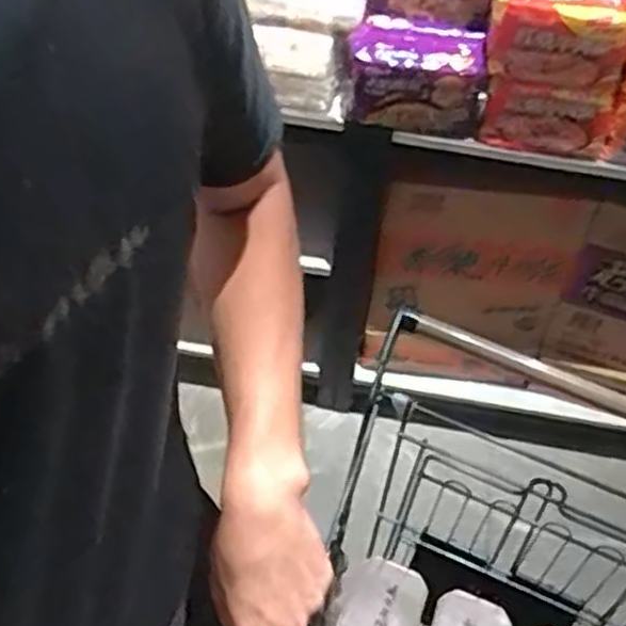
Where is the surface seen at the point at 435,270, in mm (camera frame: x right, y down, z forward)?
(242, -84, 1486)

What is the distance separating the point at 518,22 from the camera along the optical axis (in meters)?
1.04

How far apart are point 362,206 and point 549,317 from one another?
47.8cm

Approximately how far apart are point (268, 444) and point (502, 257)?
3.349ft

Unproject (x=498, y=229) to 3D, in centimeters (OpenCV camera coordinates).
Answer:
(33.9, -15.2, 137.1)

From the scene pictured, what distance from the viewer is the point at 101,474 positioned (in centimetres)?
39.7

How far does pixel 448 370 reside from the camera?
5.180 ft

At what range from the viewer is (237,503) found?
0.49 m

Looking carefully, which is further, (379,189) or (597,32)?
(379,189)

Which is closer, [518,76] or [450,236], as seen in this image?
[518,76]

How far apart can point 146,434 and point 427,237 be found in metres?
1.06

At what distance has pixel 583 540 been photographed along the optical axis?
84.7 cm

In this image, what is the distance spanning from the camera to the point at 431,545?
37.64 inches

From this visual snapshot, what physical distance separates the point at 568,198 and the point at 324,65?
1.531 feet

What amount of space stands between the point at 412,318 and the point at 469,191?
1.510 ft

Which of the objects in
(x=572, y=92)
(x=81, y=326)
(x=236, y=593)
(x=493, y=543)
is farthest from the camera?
(x=572, y=92)

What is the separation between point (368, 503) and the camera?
991 mm

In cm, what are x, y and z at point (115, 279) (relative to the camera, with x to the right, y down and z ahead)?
(-8.2, -1.4, 31.8)

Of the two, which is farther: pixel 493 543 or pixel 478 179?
pixel 478 179

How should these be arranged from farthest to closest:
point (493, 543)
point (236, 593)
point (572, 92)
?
1. point (572, 92)
2. point (493, 543)
3. point (236, 593)

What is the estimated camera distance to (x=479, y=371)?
158.1 cm

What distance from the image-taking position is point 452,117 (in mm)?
1172

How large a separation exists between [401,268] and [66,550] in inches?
45.08
